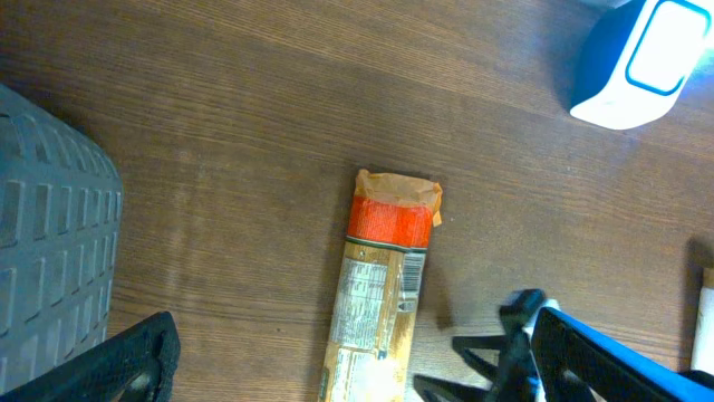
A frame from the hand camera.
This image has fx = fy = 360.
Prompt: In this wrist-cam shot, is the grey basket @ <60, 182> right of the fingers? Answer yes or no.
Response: no

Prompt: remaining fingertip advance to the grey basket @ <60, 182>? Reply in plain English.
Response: For the fingertips to be even with the grey basket @ <60, 182>, the arm must advance 102 millimetres.

